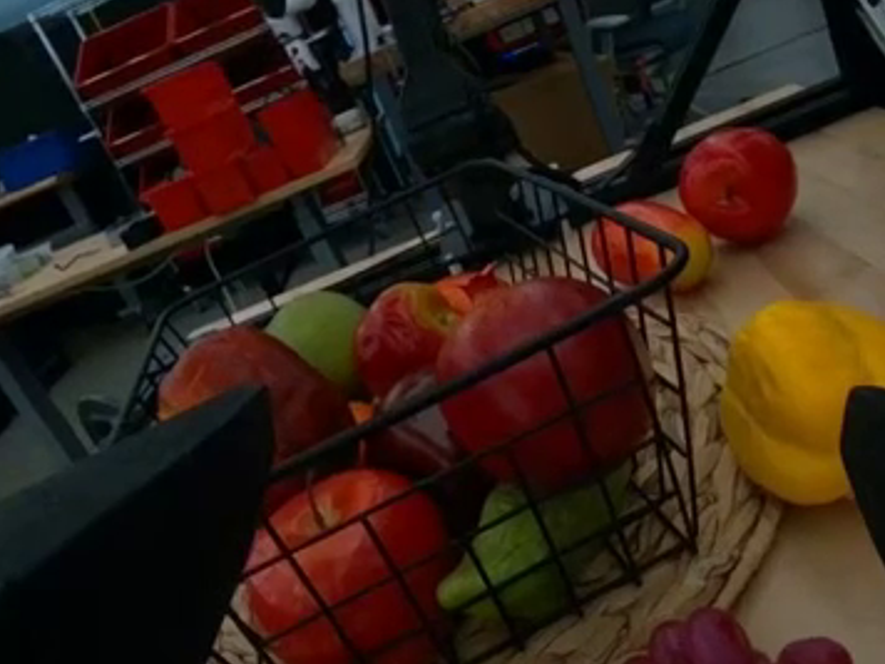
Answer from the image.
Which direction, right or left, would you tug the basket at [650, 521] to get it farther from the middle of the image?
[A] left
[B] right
B
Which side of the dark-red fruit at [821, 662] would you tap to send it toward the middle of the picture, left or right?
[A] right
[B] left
A
